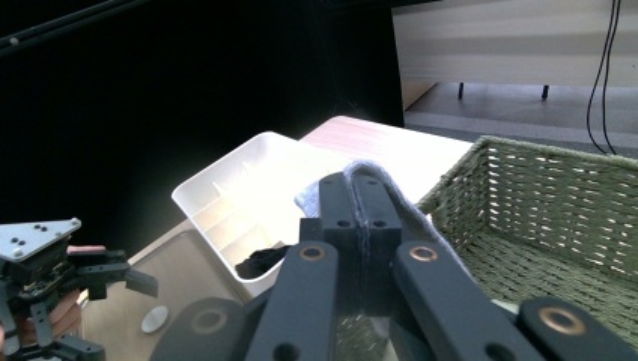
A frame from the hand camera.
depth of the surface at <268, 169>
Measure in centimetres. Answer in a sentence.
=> The depth of the surface at <268, 169> is 56.2 cm.
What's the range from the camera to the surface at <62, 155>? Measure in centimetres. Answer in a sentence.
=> From where the picture was taken, the surface at <62, 155> is about 105.6 cm away.
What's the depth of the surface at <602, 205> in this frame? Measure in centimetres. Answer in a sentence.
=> The camera is separated from the surface at <602, 205> by 25.8 cm.
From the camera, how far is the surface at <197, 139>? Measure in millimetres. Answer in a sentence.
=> The z-distance from the camera to the surface at <197, 139> is 1312 mm.
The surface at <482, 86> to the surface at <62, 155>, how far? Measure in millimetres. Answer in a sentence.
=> The segment joining the surface at <482, 86> and the surface at <62, 155> has a length of 2060 mm.
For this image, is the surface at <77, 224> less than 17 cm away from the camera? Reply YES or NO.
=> NO
